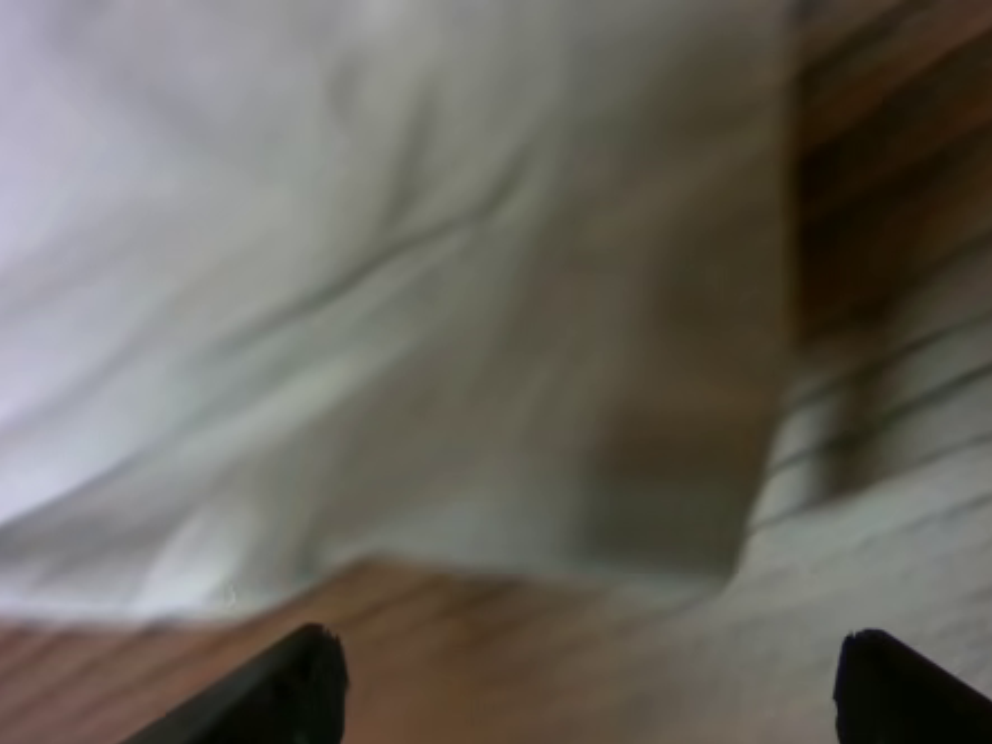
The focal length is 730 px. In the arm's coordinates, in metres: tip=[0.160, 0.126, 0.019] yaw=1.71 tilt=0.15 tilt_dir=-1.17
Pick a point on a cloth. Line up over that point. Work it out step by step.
Cloth: at (334, 261)
Where the gripper would land: (615, 524)
Offset right in the picture ~ -0.043 m
Offset up in the picture ~ 0.043 m
Picture right, in the arm's axes = (cos(yaw), sin(yaw)) = (cos(1.71), sin(1.71)) = (-0.139, 0.990)
Picture up, in the arm's axes = (-sin(yaw), cos(yaw)) = (-0.990, -0.139)
Move = offset right * picture right + offset up * picture up = -0.043 * (-0.139, 0.990) + 0.043 * (-0.990, -0.139) = (-0.037, -0.049) m
New position = tip + move = (0.160, 0.126) + (-0.037, -0.049) = (0.123, 0.077) m
Length of the move = sqrt((-0.037)**2 + (-0.049)**2) = 0.061 m
Lined up to begin with (within 0.02 m)? 0.061 >= 0.02, so no
